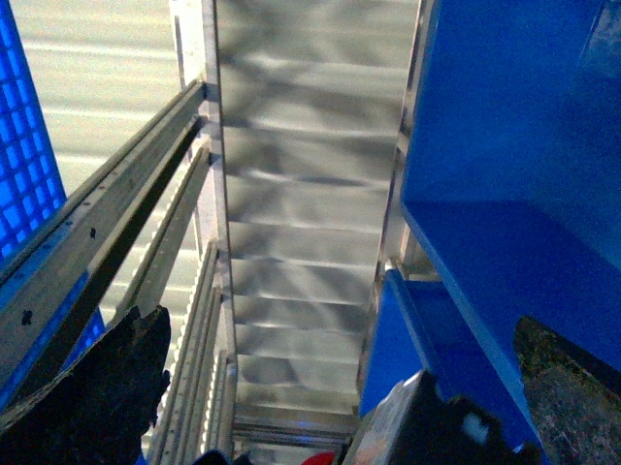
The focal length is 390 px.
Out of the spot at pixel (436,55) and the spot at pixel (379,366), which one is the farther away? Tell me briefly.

The spot at pixel (379,366) is further away.

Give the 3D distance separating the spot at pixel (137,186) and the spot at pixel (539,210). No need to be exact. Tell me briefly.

approx 54 cm

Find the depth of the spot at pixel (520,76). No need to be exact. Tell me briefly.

45 cm.

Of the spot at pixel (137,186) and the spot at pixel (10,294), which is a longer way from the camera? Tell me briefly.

It's the spot at pixel (137,186).

